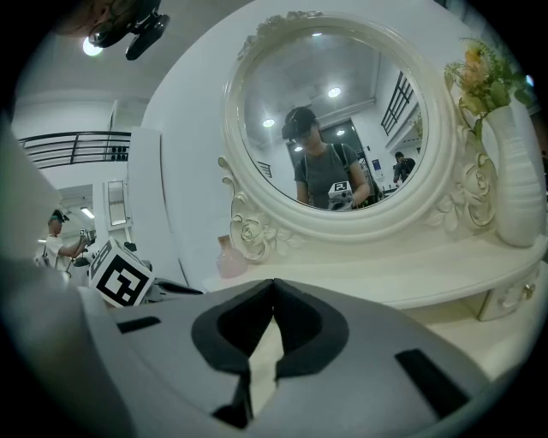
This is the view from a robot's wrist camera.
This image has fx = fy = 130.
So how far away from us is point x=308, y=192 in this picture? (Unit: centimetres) 26.5 centimetres
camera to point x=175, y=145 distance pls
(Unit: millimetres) 613 millimetres
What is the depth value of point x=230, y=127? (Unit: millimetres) 314 millimetres
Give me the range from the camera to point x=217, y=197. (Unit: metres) 0.449 metres
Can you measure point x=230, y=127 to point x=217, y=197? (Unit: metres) 0.241 metres
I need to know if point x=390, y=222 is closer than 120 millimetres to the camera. No
